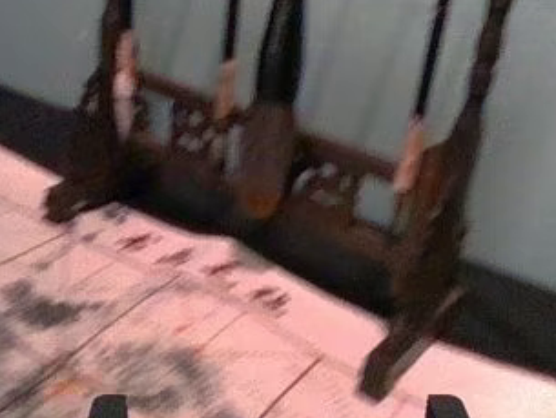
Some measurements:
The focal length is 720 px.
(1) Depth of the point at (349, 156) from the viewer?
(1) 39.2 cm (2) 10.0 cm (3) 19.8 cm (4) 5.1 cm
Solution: 1
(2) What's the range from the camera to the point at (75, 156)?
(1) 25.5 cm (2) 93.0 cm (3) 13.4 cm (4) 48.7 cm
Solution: 4
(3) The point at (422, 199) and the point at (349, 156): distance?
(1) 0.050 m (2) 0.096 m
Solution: 1
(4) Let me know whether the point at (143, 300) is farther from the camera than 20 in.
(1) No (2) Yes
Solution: 1
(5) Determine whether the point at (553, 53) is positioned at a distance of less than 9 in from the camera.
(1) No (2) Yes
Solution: 1
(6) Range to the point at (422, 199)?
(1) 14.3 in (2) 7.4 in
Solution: 1
